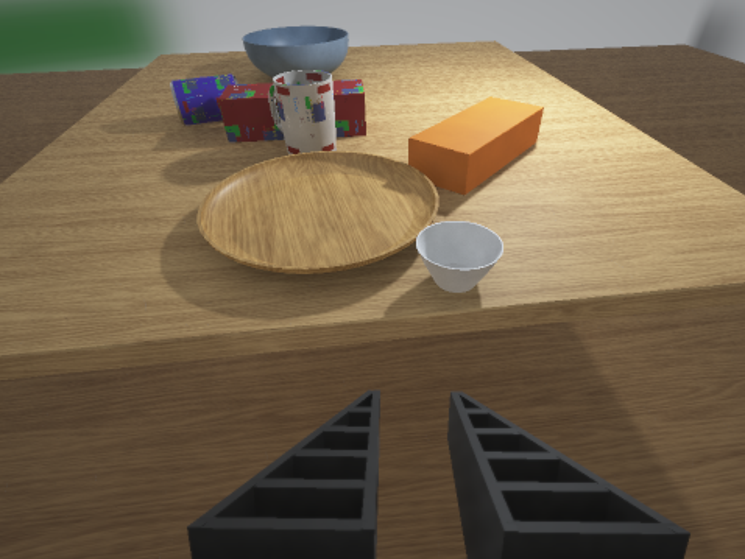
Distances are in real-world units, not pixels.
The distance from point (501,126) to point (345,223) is 27cm.
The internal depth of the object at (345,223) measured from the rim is 2cm.
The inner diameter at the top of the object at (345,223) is 27cm.
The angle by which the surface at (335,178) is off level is 3 degrees.
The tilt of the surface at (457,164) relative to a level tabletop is 90 degrees.
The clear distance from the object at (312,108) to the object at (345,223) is 4cm.
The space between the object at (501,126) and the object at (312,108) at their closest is 14cm.
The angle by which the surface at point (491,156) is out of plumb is 0 degrees.
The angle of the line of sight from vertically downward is 51 degrees.
